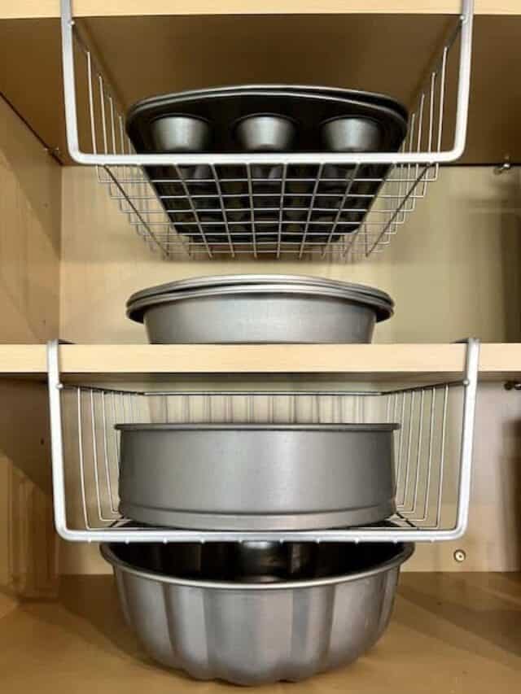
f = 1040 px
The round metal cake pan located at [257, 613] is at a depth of 772mm.
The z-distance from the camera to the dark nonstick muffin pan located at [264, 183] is 856mm.
